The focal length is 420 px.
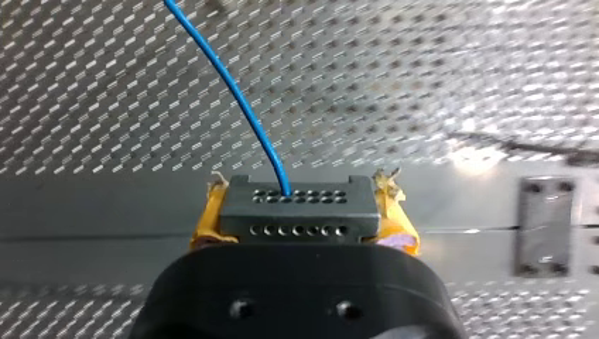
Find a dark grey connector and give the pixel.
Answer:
(297, 212)

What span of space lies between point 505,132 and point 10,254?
0.52m

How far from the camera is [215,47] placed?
16.11 inches

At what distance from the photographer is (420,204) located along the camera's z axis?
0.42 m

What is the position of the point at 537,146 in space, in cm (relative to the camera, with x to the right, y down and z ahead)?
(22.8, -3.4, 41.3)

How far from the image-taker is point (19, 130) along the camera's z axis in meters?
0.43

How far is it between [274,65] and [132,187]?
188 millimetres

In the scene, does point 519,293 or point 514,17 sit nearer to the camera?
point 514,17

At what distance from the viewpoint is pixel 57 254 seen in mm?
443

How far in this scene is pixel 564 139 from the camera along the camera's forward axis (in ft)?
1.35

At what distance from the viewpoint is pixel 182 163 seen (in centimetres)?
42.8

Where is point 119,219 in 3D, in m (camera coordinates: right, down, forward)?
(-0.186, 0.039, 0.436)

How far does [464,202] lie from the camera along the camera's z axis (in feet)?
1.39

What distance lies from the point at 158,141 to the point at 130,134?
29 millimetres

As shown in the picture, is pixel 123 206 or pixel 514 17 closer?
pixel 514 17

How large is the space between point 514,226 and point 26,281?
0.51 metres

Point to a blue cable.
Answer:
[239,99]

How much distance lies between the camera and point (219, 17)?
1.331 ft
